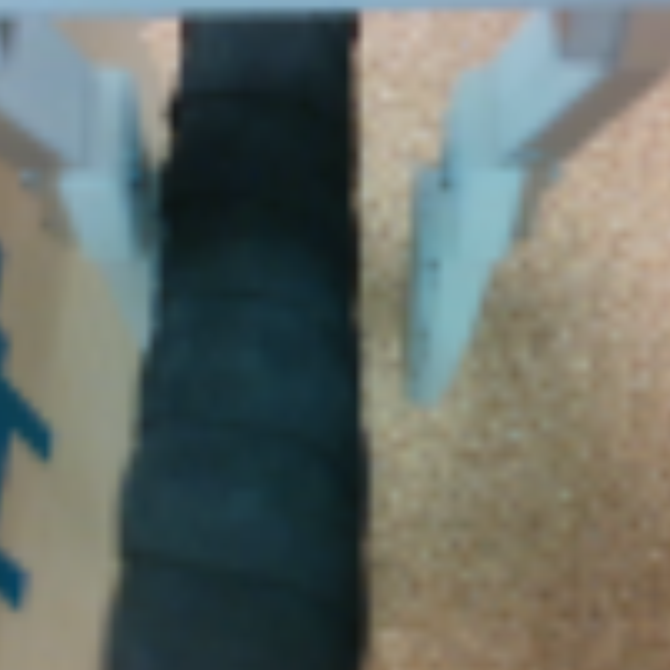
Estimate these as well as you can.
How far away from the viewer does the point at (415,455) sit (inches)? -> Roughly 11.7 in.
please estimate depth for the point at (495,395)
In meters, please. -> Somewhere near 0.302 m.
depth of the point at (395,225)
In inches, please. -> Depth: 13.2 in.
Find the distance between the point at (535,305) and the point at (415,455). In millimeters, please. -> They're about 59 mm apart.
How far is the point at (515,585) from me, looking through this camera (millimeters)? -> Maybe 272 mm.
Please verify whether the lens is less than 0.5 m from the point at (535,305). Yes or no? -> yes
